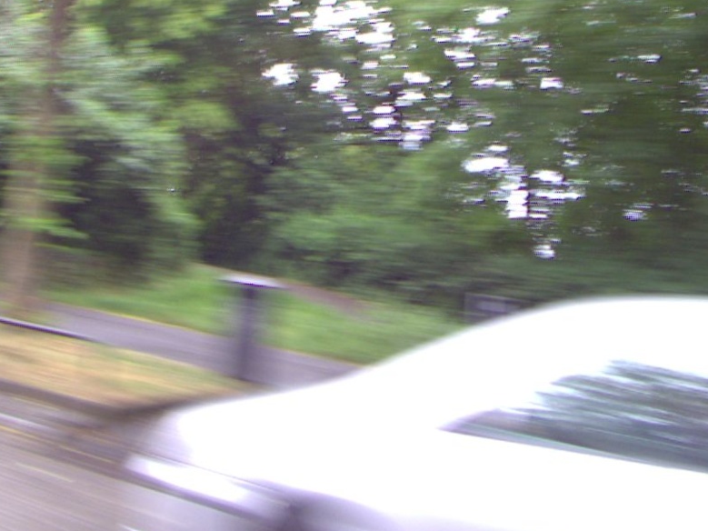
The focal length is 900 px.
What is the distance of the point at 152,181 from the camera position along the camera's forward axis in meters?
16.4

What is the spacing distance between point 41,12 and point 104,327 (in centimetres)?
496

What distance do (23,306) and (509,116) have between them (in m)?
10.3

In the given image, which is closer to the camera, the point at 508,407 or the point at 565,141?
the point at 508,407

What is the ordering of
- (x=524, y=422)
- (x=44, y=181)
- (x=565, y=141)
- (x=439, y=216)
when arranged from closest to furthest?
(x=524, y=422) → (x=44, y=181) → (x=565, y=141) → (x=439, y=216)

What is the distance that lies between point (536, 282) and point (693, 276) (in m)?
2.50

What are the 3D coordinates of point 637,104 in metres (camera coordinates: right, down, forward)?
(5.38, -2.96, 17.51)

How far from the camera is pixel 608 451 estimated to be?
4.37 m

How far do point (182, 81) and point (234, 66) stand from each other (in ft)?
6.03

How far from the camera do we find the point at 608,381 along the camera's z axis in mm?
3127

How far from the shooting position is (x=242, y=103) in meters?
25.7

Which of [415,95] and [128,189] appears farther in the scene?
[415,95]

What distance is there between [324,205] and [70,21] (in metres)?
14.5

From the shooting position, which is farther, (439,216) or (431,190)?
(439,216)

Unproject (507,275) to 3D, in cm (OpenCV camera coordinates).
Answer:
(269, 17, 1610)

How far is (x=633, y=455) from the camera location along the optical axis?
169 inches

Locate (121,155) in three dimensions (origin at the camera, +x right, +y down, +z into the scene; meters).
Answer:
(-4.29, -1.94, 16.24)

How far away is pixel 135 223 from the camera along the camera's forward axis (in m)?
16.5

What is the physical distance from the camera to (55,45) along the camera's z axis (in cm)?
911

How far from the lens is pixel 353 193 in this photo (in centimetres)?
2386

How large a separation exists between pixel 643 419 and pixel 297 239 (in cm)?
1805

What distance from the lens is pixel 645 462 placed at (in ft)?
14.1

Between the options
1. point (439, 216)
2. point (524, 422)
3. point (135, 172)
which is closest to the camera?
point (524, 422)
